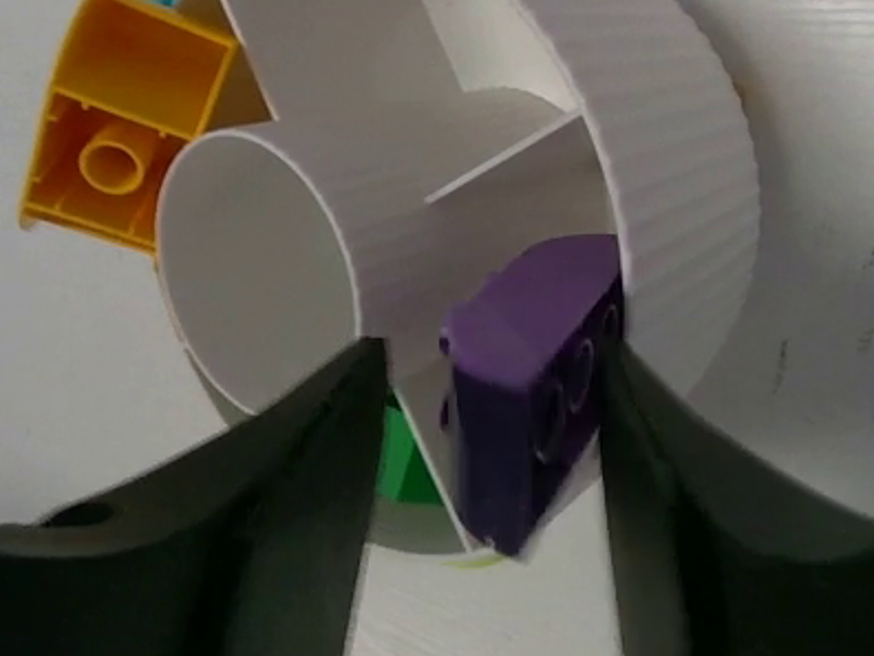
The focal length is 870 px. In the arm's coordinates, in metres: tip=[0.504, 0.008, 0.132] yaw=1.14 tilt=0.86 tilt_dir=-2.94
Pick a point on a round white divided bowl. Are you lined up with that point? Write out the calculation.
Round white divided bowl: pixel (486, 91)
Going straight down, the gripper lands at: (736, 244)
Error right in the picture: about -0.059 m
Error up in the picture: about 0.041 m
Picture right, in the arm's axes = (cos(yaw), sin(yaw)) = (cos(1.14), sin(1.14)) = (0.418, 0.909)
Picture up, in the arm's axes = (-sin(yaw), cos(yaw)) = (-0.909, 0.418)
Move = error right * picture right + error up * picture up = -0.059 * (0.418, 0.909) + 0.041 * (-0.909, 0.418) = (-0.062, -0.036) m
Goal = tip + move = (0.504, 0.008) + (-0.062, -0.036) = (0.442, -0.028) m
Length of the move = sqrt((-0.062)^2 + (-0.036)^2) = 0.072 m
Lined up (within 0.02 m)? 0.072 >= 0.02, so no
